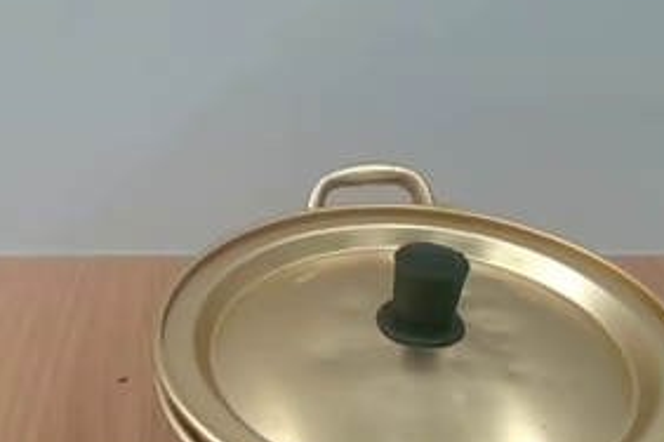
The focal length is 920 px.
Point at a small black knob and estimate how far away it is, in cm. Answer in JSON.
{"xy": [420, 318], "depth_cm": 28.6}
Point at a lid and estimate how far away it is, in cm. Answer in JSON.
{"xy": [389, 360], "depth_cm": 27.9}
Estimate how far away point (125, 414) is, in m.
0.387
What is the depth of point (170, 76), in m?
0.454
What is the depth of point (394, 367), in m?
0.276
